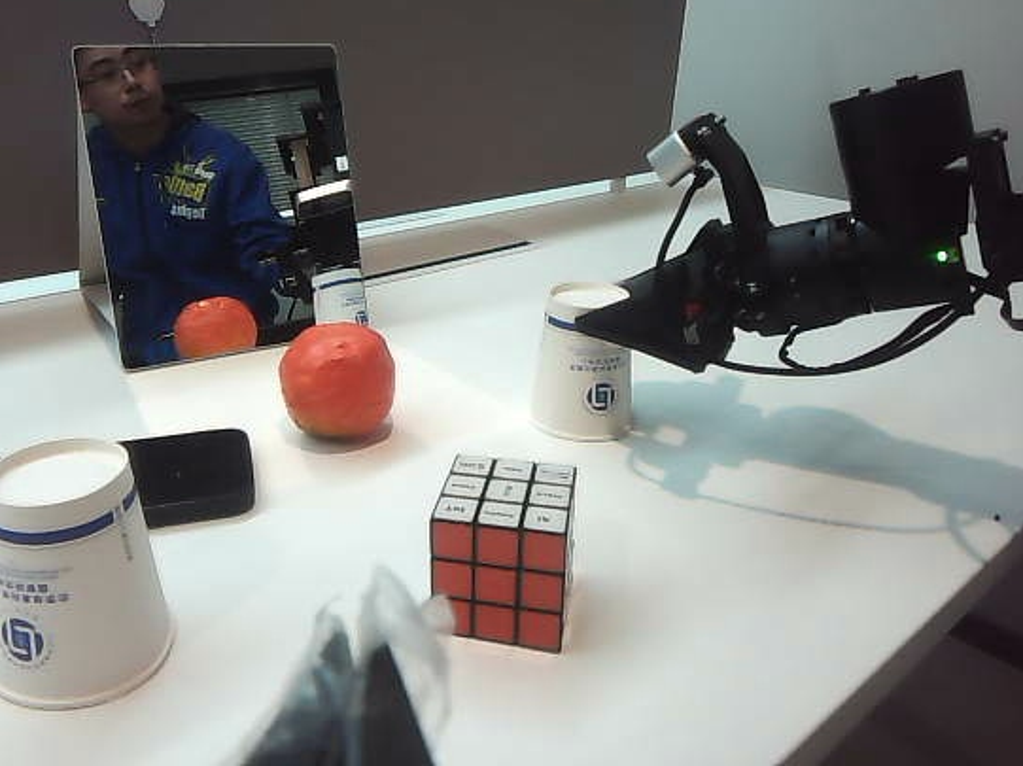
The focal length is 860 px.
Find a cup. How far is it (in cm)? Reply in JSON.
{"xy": [78, 625], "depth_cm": 32.6}
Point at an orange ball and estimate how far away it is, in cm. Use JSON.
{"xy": [214, 326], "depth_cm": 65.5}
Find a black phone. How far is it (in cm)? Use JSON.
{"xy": [191, 473], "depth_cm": 47.6}
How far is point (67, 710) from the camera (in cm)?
33.1
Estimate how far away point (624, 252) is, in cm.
94.2
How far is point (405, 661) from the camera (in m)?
0.358
